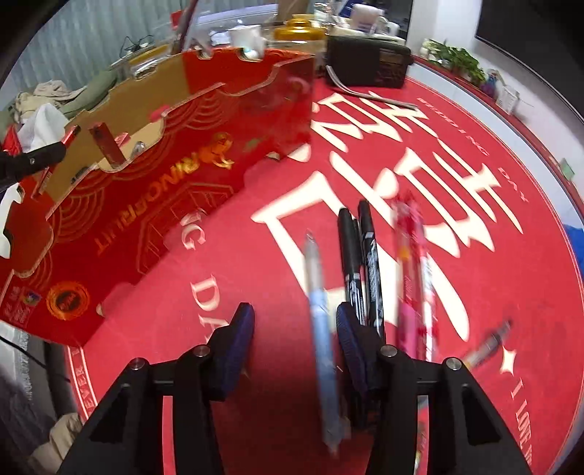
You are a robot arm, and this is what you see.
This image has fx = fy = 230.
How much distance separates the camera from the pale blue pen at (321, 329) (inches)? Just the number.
4.7
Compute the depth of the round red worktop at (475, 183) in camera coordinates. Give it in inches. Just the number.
7.2
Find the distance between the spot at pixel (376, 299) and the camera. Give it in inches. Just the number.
4.8
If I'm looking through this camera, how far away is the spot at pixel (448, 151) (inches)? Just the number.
8.2
